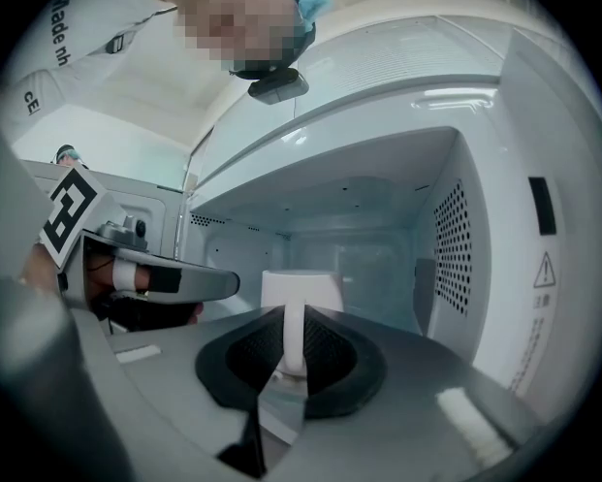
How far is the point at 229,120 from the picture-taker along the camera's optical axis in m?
1.16

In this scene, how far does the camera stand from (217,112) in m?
1.49

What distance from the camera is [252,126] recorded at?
2.821ft

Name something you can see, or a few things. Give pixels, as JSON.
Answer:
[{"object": "white cup", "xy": [301, 288]}, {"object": "open white microwave", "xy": [491, 234]}]

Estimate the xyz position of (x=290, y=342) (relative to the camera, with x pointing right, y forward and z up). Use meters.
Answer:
(-0.007, 0.092, -0.072)

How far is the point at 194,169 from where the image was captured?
74.04 inches

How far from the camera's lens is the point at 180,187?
191.6 cm

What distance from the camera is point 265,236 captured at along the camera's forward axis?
0.33 meters

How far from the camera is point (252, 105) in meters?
0.94

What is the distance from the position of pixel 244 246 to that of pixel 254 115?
3.778 feet

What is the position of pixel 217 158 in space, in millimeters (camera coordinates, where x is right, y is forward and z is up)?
(-760, 1120, 751)

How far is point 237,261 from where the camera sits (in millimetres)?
273

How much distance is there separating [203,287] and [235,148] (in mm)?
1199
